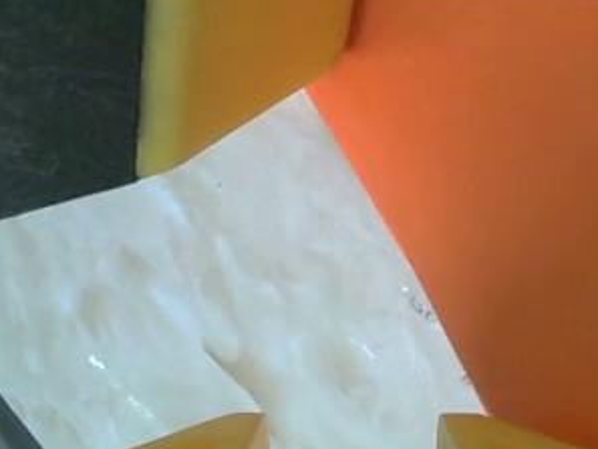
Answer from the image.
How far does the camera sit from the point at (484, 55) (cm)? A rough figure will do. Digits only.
11
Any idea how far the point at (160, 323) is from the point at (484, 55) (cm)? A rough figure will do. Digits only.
11
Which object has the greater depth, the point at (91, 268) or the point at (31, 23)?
point at (91, 268)
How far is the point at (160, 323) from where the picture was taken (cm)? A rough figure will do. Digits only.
18
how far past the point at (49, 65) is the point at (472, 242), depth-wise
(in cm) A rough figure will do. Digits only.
3
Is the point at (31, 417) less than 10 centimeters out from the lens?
No
